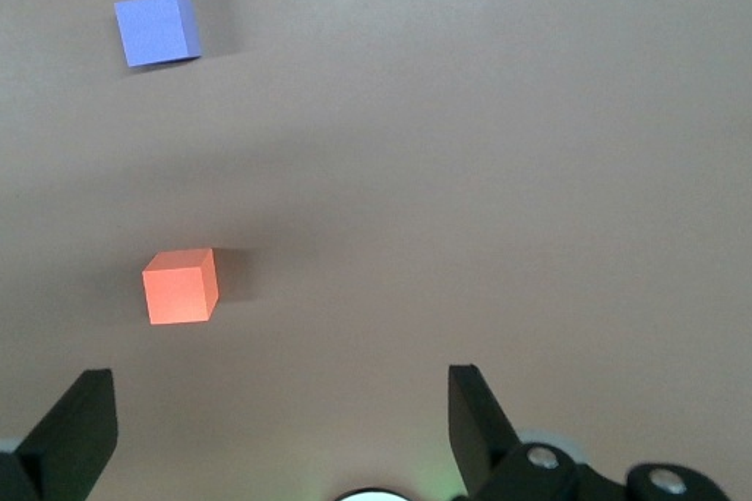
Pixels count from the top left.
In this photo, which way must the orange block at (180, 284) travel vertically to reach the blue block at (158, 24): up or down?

up

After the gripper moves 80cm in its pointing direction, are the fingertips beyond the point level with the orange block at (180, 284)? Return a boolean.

true

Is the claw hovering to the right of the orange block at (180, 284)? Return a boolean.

true

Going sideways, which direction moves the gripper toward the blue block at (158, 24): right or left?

left

